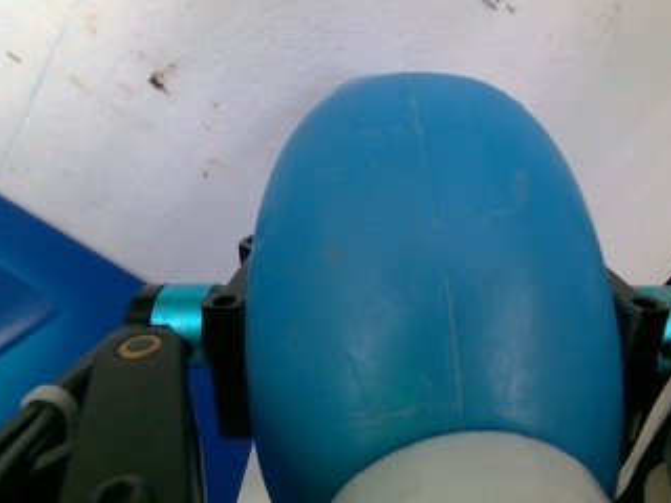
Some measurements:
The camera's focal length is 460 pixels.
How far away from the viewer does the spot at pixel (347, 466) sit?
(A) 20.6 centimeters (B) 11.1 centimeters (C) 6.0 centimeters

C

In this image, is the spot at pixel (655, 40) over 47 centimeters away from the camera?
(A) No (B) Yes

A

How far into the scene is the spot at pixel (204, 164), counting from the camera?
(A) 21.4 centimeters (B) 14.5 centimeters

A

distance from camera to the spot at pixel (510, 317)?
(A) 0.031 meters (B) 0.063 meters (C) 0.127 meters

B

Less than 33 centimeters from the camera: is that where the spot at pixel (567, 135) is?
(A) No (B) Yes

B

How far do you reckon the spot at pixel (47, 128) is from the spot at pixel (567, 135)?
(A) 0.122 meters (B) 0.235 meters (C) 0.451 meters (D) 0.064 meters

B

